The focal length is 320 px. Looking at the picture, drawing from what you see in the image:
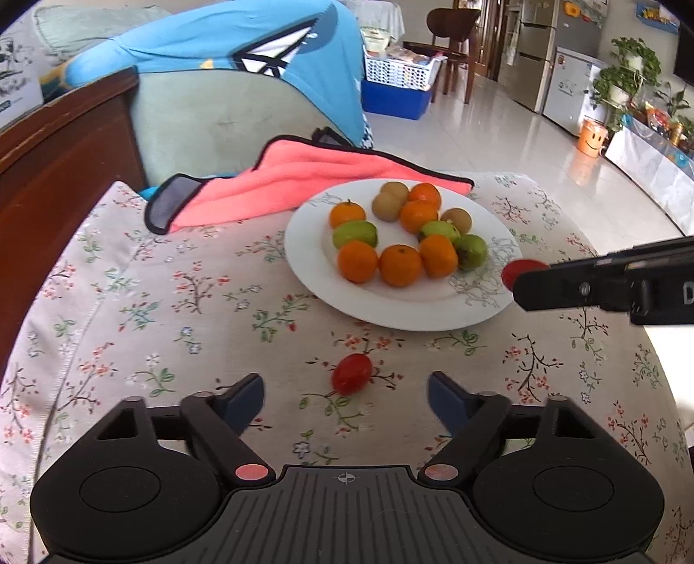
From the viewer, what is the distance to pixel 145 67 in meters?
0.275

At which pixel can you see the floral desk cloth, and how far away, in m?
(174,304), 0.226 m

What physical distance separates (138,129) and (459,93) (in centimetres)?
271.8

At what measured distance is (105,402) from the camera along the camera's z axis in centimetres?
16.7

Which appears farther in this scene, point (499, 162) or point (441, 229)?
point (499, 162)

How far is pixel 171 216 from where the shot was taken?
281mm

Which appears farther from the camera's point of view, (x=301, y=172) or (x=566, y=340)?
(x=301, y=172)

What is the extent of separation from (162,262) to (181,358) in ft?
0.382

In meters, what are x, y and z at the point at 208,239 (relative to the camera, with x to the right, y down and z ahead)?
(-0.132, -0.058, 0.285)

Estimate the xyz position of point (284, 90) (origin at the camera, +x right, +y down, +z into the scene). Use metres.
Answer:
(-0.076, -0.252, 0.326)

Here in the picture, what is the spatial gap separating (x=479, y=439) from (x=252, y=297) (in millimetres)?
196

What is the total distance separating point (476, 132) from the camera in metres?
1.551

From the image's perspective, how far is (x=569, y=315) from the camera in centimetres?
23.1

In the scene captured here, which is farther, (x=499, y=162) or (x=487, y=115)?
(x=487, y=115)

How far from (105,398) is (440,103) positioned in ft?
8.073

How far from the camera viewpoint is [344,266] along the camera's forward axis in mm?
228

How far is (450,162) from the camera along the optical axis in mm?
1205

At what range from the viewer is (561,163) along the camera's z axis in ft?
4.676
